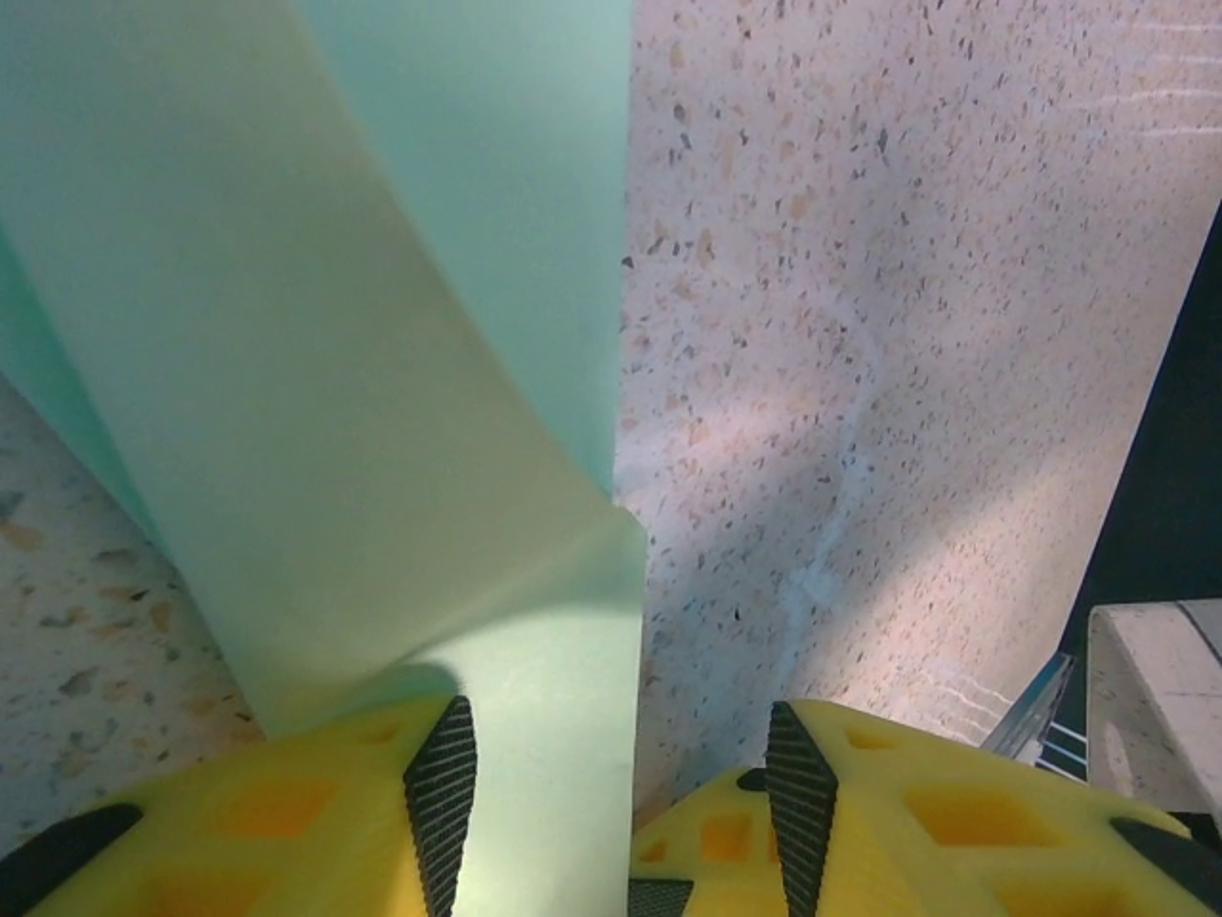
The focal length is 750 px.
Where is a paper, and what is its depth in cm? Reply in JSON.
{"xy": [371, 514], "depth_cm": 8.0}
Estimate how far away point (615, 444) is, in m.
0.110
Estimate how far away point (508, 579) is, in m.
0.095
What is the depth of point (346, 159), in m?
0.068
